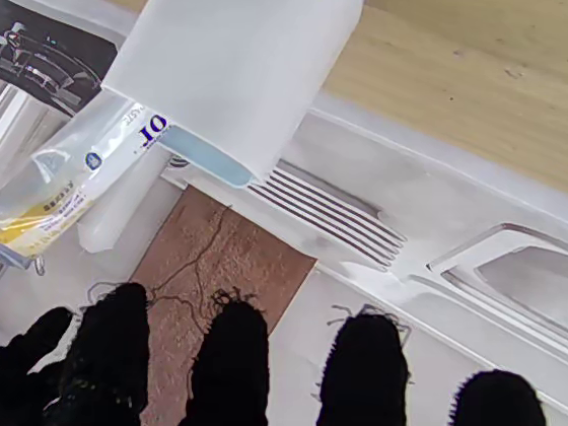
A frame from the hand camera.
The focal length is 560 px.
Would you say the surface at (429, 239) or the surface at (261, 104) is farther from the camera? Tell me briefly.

The surface at (429, 239) is deeper.

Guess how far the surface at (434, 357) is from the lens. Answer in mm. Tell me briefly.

Approximately 525 millimeters.

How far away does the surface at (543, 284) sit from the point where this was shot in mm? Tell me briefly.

Depth: 496 millimeters.

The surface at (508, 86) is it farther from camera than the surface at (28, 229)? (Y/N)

Y

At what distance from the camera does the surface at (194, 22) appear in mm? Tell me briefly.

The depth is 259 millimeters.

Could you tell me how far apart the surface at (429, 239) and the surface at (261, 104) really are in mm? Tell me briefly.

The distance is about 303 millimeters.

